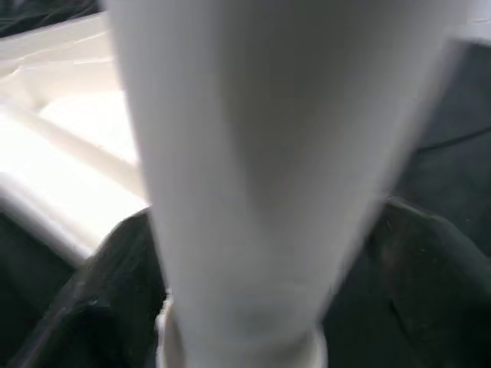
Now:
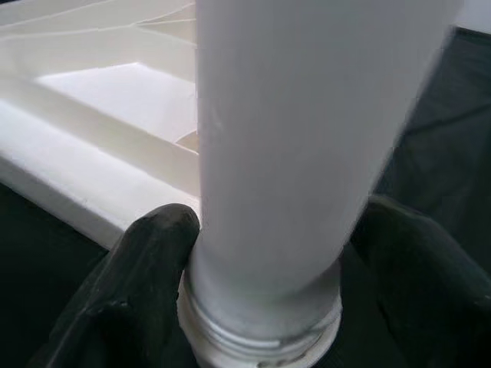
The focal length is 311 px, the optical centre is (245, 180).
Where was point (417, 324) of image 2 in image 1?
on the gripper
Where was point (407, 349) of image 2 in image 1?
on the gripper
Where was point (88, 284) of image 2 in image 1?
on the gripper
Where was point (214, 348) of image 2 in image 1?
out of view
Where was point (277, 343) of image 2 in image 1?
out of view
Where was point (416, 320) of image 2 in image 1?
on the gripper
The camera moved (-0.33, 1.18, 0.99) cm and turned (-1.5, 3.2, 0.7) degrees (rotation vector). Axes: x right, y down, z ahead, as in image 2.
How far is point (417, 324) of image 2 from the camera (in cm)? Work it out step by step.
Same point in image 1: it moves with the camera, so can't triangulate
Estimated depth ≈ 6.3 cm
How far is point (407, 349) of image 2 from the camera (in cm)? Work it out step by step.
Same point in image 1: it moves with the camera, so can't triangulate
Estimated depth ≈ 6.5 cm
